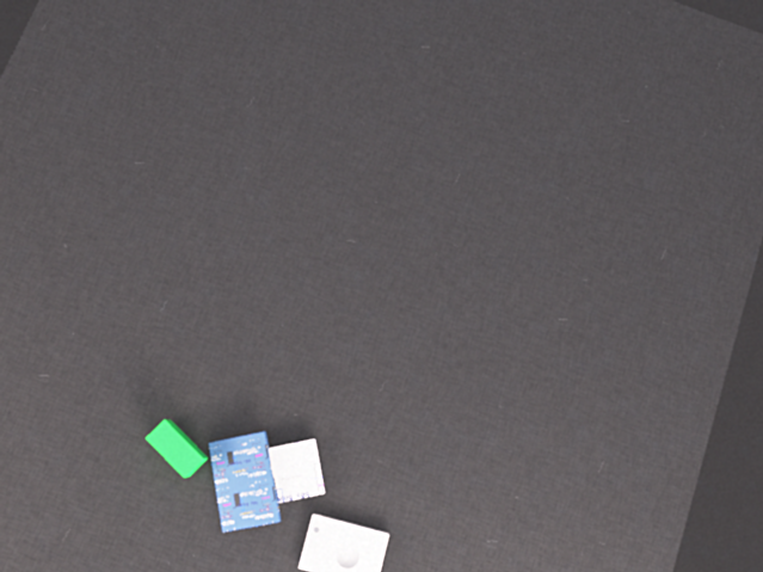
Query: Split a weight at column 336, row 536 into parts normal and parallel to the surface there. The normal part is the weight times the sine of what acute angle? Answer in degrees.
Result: 90
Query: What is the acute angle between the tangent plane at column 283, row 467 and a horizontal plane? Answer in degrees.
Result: 0
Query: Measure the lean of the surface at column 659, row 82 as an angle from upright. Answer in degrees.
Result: 90
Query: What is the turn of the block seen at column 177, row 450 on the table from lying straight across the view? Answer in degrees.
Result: 44
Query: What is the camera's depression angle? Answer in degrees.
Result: 79
